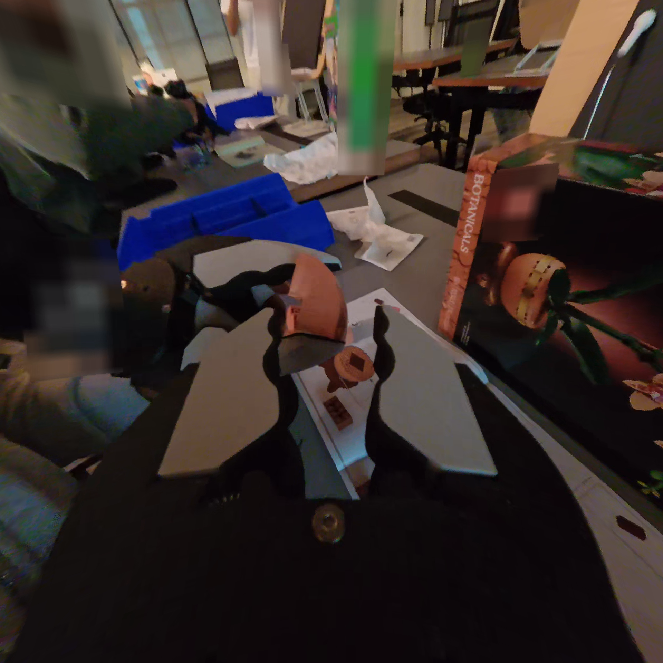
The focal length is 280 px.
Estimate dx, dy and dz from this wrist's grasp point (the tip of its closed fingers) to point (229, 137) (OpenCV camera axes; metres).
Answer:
(-0.446, -0.834, 1.071)

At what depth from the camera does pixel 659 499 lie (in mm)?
197

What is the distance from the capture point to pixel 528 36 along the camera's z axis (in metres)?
1.401

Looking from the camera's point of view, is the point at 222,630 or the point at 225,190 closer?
the point at 222,630

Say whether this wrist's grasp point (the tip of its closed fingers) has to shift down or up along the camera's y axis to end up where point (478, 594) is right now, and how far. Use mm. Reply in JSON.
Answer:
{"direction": "down", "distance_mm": 50}

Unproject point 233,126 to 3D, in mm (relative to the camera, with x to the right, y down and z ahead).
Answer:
(-463, -968, 1312)

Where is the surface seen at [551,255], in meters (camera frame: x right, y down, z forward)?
(0.150, -0.052, 0.189)

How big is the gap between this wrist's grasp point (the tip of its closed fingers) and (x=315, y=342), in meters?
0.018

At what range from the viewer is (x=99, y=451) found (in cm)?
25.7

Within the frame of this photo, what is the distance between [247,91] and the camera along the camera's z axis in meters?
1.358

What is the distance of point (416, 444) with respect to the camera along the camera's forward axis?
6.6 cm

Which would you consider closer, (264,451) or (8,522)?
(264,451)

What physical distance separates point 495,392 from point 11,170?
1027 millimetres

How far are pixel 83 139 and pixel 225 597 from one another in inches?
34.11

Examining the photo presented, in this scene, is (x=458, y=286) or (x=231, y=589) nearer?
(x=231, y=589)

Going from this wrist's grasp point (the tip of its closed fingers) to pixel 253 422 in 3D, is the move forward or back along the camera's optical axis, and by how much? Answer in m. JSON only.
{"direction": "back", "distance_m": 0.071}

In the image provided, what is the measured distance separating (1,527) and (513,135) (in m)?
3.236

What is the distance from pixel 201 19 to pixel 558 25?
6.269m

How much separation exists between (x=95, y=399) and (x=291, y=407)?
17.0cm

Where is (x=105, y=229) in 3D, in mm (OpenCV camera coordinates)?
(-604, -272, 744)

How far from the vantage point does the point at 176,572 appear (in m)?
0.044

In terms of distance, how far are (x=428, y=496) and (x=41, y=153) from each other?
92.7 cm

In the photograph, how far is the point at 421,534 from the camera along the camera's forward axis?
0.048 m

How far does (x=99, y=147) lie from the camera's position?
618 millimetres

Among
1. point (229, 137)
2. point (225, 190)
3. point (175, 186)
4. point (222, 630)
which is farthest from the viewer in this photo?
point (229, 137)

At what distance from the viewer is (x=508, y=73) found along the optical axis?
4.759ft

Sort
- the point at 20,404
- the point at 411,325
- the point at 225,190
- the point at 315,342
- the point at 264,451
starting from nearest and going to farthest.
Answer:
the point at 264,451 < the point at 411,325 < the point at 315,342 < the point at 20,404 < the point at 225,190
